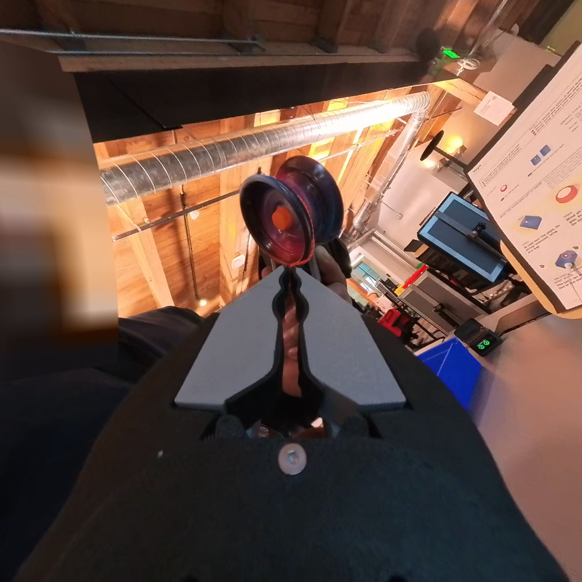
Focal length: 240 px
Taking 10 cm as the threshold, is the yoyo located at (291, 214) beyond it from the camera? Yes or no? Yes.
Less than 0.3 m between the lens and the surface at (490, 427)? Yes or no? No.
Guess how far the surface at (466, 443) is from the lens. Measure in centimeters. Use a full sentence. The surface at (466, 443) is at a depth of 5.6 cm.
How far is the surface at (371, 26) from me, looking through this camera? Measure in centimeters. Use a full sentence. The surface at (371, 26) appears at a camera distance of 314.7 cm.
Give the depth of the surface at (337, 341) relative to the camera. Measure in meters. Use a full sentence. From the viewpoint of this photo, the surface at (337, 341) is 0.083 m away.
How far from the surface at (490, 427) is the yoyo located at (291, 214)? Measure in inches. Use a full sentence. The estimated distance from the surface at (490, 427) to the yoyo located at (291, 214) is 25.6 in.
